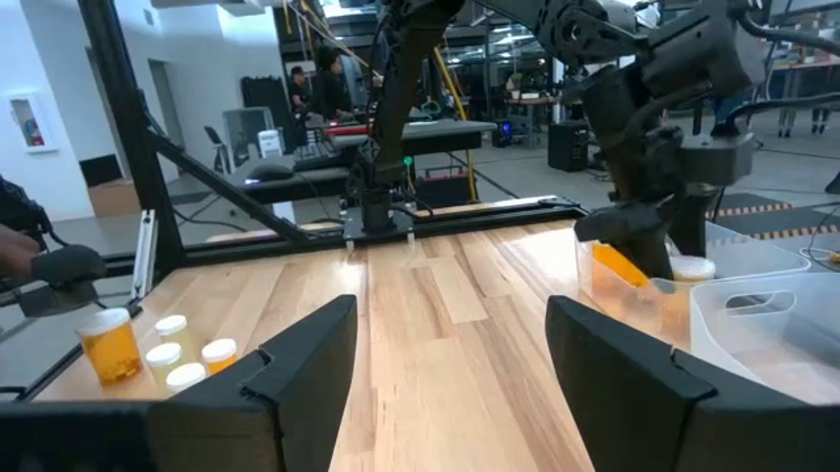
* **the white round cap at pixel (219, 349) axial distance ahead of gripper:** 21cm
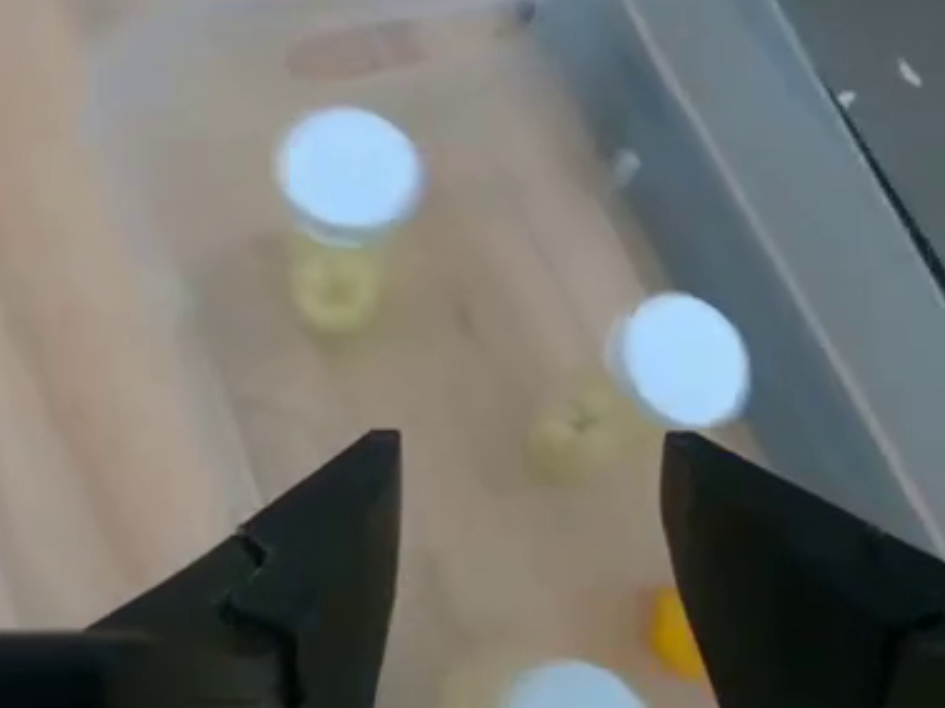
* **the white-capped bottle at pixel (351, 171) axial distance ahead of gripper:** 6cm
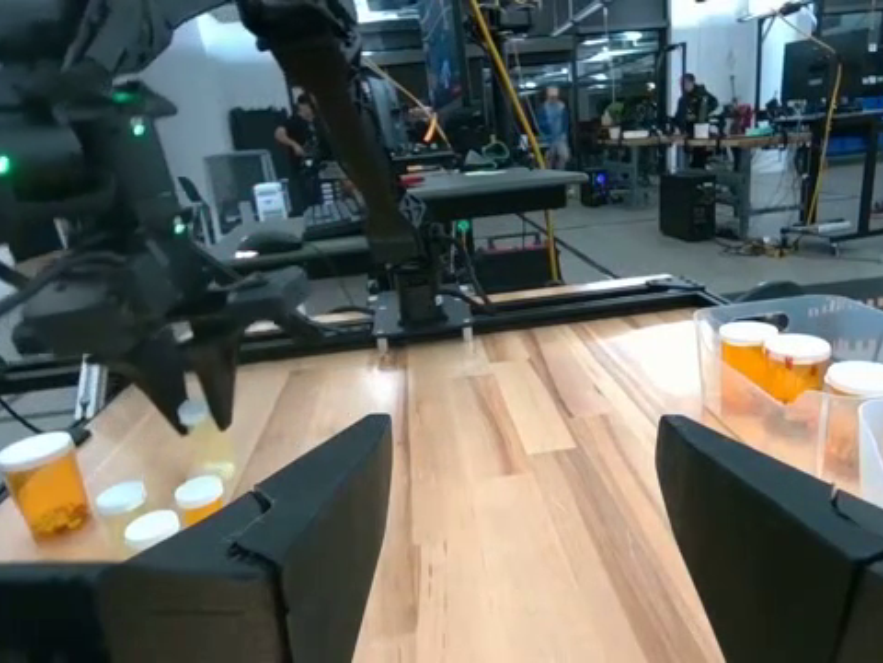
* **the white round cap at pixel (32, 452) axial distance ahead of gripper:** 26cm
